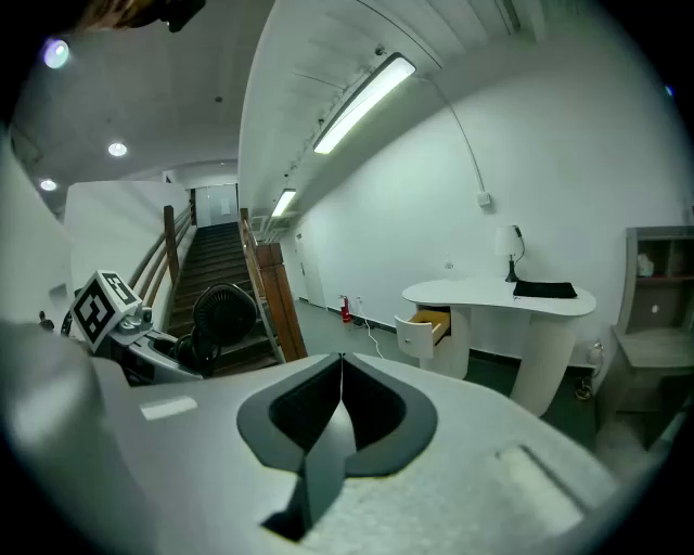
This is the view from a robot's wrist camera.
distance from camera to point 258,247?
0.983 metres
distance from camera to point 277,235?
4.924 metres
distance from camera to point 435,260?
1.389 metres
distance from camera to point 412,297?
1.061 metres
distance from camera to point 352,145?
1.833 metres
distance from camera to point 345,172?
2.097 metres
